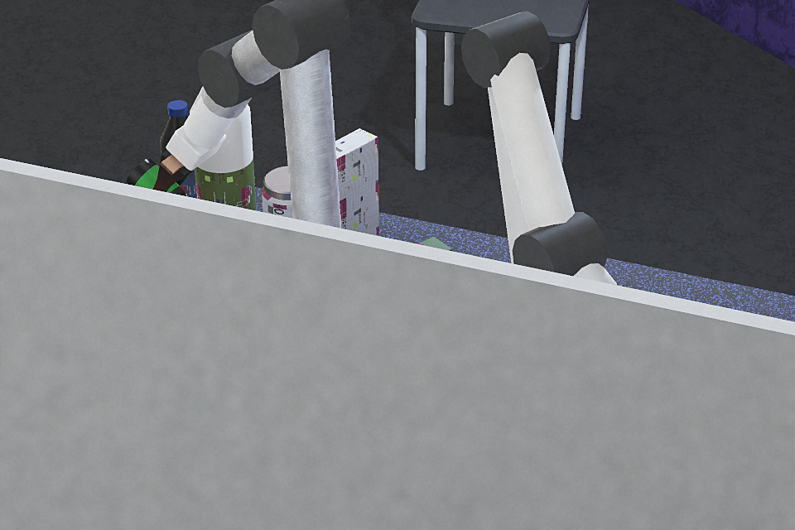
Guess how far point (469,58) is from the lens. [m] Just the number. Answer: 1.91
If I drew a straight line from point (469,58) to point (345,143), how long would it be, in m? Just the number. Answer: 0.47
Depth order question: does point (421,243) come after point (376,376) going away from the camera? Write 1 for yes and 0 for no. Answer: 1
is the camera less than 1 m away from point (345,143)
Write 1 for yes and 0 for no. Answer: 0
